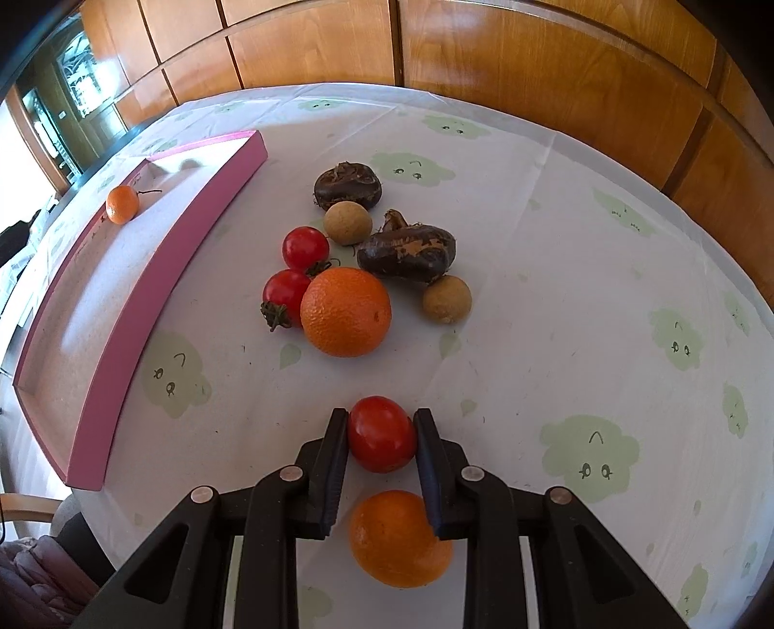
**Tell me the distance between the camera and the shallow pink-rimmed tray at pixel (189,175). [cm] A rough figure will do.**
22

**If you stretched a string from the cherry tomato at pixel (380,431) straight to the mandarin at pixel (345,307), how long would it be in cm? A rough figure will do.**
5

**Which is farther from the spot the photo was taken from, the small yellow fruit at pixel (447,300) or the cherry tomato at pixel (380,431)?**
small yellow fruit

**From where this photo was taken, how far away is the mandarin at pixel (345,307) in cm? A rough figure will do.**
12

